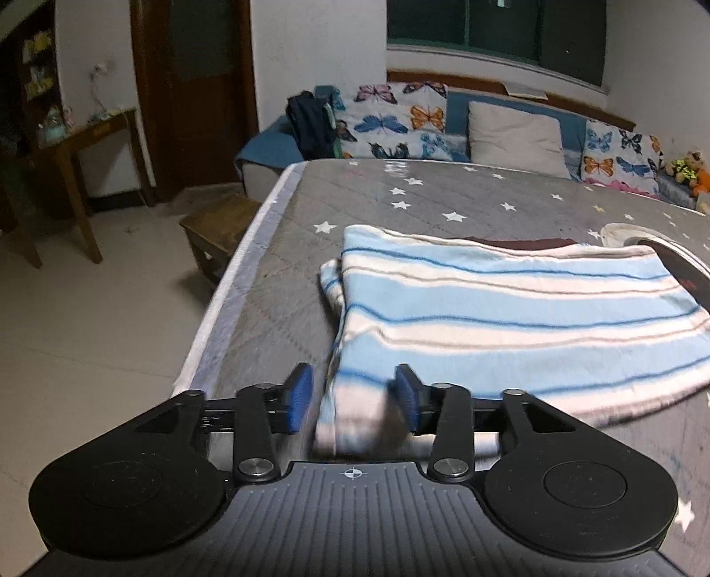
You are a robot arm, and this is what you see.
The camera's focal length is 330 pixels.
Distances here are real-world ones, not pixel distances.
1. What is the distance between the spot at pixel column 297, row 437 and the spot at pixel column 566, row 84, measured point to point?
3.02 meters
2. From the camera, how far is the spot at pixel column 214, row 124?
1.94 meters
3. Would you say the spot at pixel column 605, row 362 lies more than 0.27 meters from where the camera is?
no
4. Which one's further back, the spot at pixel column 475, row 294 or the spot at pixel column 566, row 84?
the spot at pixel column 566, row 84
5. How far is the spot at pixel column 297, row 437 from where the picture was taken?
0.17 meters
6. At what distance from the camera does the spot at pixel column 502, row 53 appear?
1.94 meters
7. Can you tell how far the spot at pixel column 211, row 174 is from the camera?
2.18 meters
